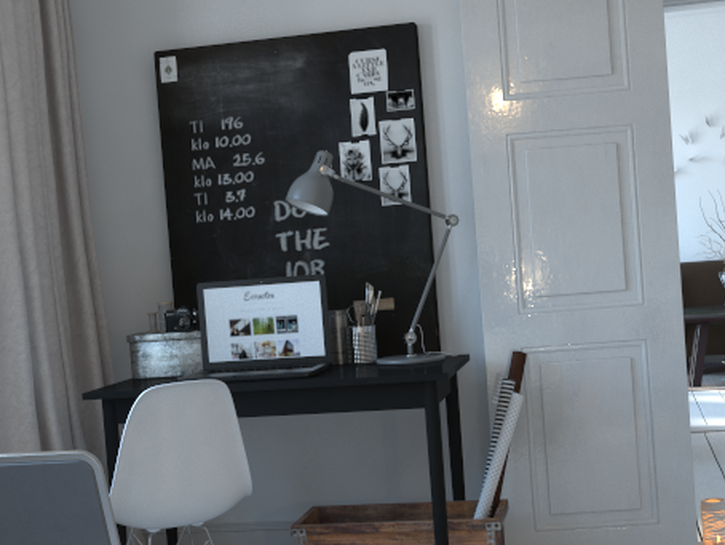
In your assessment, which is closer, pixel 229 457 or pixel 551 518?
pixel 229 457

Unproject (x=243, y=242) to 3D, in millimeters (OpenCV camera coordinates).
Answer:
(-427, -108, 5059)

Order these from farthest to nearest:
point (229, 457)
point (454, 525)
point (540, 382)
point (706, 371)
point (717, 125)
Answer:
1. point (717, 125)
2. point (706, 371)
3. point (540, 382)
4. point (454, 525)
5. point (229, 457)

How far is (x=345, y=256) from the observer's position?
197 inches

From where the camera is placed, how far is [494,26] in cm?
478

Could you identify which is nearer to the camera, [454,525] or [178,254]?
[454,525]

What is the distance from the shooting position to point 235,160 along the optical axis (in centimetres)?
505

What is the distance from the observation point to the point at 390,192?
4.96m

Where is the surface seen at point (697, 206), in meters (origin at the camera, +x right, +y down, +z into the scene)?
(2.71, -0.53, 11.68)

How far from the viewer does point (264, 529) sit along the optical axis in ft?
16.8

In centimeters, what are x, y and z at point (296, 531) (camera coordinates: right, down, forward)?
(-21, 82, 447)

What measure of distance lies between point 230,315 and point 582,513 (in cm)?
136

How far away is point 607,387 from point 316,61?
151 cm

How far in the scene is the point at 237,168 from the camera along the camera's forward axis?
5.05 metres

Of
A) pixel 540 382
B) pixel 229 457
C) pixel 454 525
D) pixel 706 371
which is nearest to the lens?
pixel 229 457

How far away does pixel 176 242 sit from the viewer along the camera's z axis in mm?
5100

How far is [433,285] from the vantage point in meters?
4.95

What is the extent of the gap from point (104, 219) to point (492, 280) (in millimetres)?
1467

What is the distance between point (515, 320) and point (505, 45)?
36.2 inches

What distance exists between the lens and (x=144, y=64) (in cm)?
516

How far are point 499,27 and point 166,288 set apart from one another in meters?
1.51

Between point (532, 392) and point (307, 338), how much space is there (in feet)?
2.59

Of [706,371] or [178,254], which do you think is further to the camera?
[706,371]
